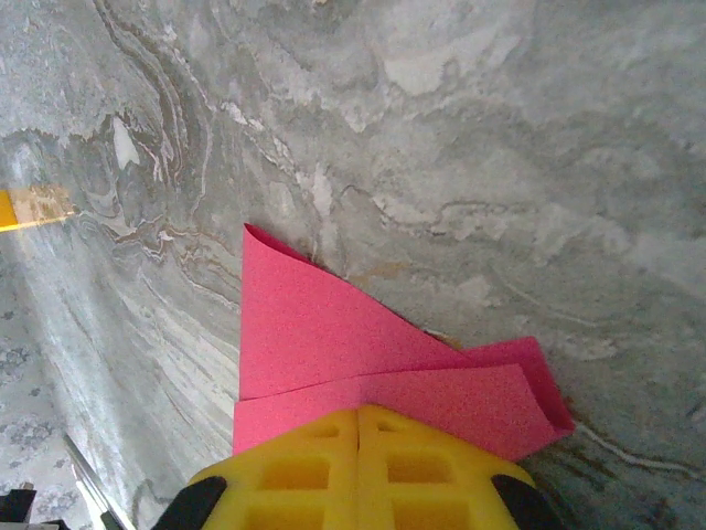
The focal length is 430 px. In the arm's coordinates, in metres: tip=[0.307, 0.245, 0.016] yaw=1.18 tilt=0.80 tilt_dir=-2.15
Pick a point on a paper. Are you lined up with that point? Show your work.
Paper: at (324, 350)
Where the gripper would land if lowered straight down: (366, 423)
Offset right in the picture ≈ -0.011 m
Offset up in the picture ≈ 0.015 m
Picture right, in the arm's axes = (cos(yaw), sin(yaw)) = (cos(1.18), sin(1.18)) = (0.381, 0.925)
Picture up, in the arm's axes = (-sin(yaw), cos(yaw)) = (-0.925, 0.381)
Move = offset right · picture right + offset up · picture up = -0.011 · (0.381, 0.925) + 0.015 · (-0.925, 0.381) = (-0.018, -0.004) m
Target = tip + move = (0.307, 0.245) + (-0.018, -0.004) = (0.289, 0.241) m
Distance to move = √((-0.018)² + (-0.004)²) = 0.018 m
Lined up (within 0.02 m)? 0.018 < 0.02, so yes
